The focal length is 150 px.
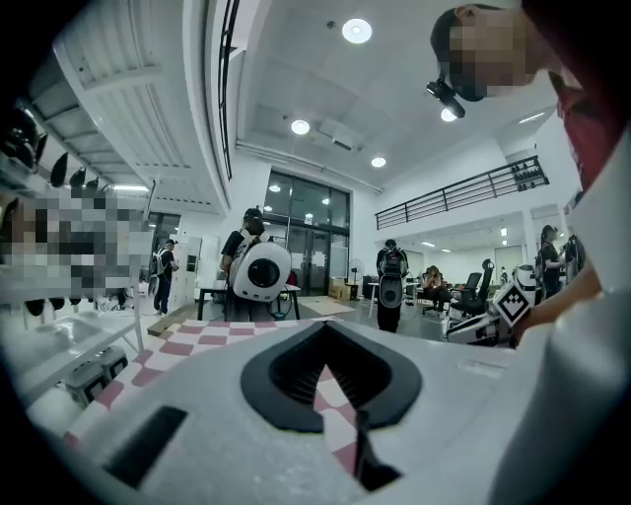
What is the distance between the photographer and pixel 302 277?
512.7cm

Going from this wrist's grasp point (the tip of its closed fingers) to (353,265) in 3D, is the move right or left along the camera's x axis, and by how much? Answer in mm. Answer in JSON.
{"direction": "right", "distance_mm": 1263}

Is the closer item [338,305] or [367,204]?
[338,305]

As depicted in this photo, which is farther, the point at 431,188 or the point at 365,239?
the point at 365,239

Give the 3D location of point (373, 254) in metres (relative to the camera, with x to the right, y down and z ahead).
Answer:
(2.337, 0.203, 6.276)

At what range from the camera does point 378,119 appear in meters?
3.693

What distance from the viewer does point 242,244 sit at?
105.2cm

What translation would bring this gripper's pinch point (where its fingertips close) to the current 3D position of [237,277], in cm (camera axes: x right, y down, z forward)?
(-50.3, 11.1, 70.9)

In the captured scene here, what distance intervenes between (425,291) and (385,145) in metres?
5.121

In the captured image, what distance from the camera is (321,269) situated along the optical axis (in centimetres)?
551.1

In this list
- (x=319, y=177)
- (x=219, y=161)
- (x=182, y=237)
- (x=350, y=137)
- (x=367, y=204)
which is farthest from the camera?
(x=367, y=204)

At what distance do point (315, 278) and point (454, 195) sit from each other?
5.448 metres

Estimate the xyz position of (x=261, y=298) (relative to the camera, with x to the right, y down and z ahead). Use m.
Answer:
(-0.365, 0.304, 0.880)

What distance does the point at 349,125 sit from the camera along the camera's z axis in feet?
13.379

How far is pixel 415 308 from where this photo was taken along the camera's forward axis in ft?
12.228

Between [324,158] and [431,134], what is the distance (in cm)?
403.5

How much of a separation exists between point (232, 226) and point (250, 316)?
3804mm

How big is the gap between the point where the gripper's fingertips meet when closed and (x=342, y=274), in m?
5.933

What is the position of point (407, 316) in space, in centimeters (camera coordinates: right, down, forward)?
(210.8, 158.0, 309.5)

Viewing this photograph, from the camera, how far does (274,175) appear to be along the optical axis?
512.5 centimetres

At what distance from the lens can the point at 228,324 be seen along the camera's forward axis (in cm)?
47.6

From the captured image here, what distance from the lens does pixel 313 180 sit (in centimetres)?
566.6

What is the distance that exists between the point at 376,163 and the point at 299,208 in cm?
333.4

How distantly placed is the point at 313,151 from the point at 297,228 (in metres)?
3.045

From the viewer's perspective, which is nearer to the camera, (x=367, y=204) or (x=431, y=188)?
(x=431, y=188)

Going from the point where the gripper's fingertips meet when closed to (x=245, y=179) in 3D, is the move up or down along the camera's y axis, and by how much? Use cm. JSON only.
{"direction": "up", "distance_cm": 241.0}

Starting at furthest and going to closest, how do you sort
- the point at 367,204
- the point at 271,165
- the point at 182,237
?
the point at 367,204, the point at 271,165, the point at 182,237
